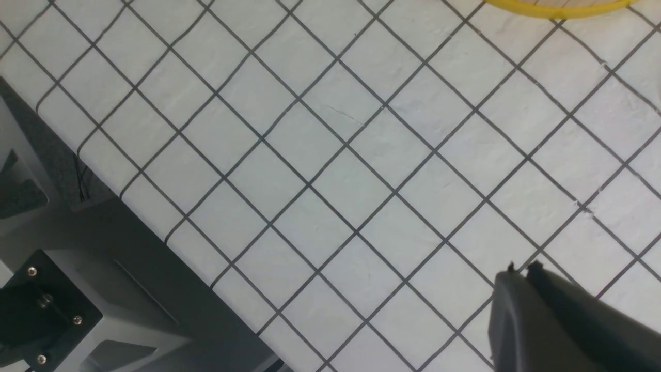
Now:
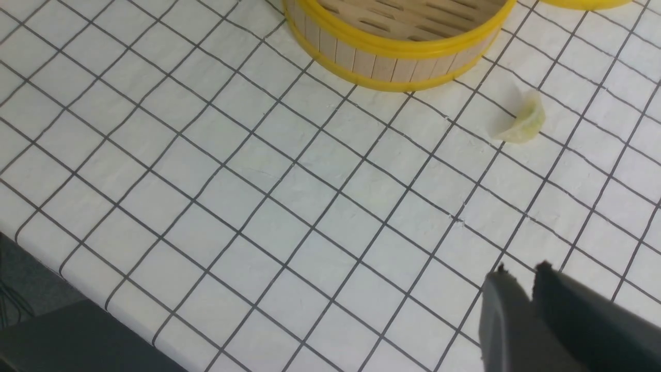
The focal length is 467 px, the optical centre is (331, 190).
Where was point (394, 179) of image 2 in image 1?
[511, 143]
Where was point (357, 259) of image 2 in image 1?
[443, 239]
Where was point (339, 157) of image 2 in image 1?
[442, 104]
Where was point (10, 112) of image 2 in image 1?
[68, 4]
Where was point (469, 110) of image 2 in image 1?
[640, 56]
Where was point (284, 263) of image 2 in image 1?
[356, 229]
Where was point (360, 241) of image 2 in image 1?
[450, 217]
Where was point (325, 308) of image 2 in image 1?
[396, 289]
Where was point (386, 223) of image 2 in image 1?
[488, 200]
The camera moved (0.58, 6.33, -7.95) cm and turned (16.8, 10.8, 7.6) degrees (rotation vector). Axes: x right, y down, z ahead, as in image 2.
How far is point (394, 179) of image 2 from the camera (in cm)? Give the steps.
In image 1: (511, 143)
Lens distortion: small
Corrected for the turn = (511, 143) rotated by (-16.8, -10.8, -7.6) degrees = (418, 263)
Parallax in y = 263 - 179 = 84 px
Pixels from centre = 263 - 190 = 73 px
Depth = (focal length * move down - pixels from centre * move ahead) / parallax = (467 * 6.33 - 73 * (-7.95)) / 84 = (2956.11 - (-580.35)) / 84 = 3536.46 / 84 = 42.1 cm
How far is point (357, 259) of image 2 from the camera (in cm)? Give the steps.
In image 1: (443, 239)
Lens distortion: small
Corrected for the turn = (443, 239) rotated by (-16.8, -10.8, -7.6) degrees = (372, 372)
Parallax in y = 372 - 259 = 113 px
Pixels from centre = 372 - 190 = 182 px
Depth = (focal length * move down - pixels from centre * move ahead) / parallax = (467 * 6.33 - 182 * (-7.95)) / 113 = (2956.11 - (-1446.9)) / 113 = 4403.01 / 113 = 39.0 cm
